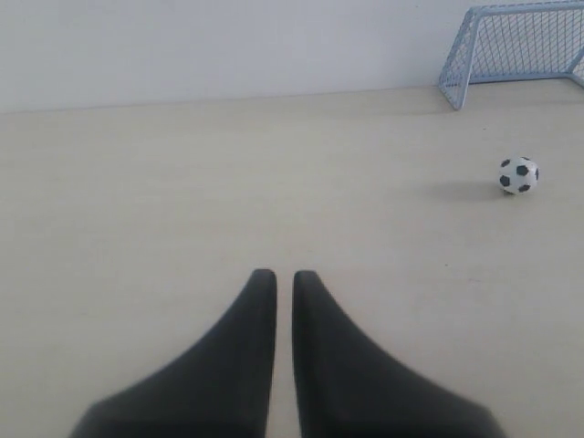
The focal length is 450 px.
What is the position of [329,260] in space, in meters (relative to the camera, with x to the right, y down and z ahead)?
(0.034, 0.052, 0.381)

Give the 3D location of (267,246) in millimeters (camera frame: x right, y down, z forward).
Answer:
(-20, 43, 402)

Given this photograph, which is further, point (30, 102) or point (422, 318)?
point (30, 102)

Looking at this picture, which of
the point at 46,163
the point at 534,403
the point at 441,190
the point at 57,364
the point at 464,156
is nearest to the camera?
the point at 534,403

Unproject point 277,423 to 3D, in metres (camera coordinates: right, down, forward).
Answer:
(-0.007, 0.135, 0.271)

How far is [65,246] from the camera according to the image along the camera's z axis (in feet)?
1.403

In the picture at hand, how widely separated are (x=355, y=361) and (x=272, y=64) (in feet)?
2.029

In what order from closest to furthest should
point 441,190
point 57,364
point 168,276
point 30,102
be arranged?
point 57,364 < point 168,276 < point 441,190 < point 30,102

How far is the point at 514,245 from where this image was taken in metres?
0.374

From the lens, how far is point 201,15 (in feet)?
1.992

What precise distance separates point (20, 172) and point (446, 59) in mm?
584

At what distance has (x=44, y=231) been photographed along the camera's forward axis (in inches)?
17.64

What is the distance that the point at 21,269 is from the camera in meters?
0.407

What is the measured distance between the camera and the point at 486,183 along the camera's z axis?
0.448m

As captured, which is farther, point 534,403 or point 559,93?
point 559,93

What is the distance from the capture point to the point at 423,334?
312 millimetres

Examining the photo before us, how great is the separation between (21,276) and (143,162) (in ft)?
0.627

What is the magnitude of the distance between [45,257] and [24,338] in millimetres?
91

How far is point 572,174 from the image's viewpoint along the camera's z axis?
44.9cm

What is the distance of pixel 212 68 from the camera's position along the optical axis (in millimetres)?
655

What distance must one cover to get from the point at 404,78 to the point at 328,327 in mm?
639

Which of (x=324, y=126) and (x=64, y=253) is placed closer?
(x=64, y=253)

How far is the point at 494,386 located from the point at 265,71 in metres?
0.511
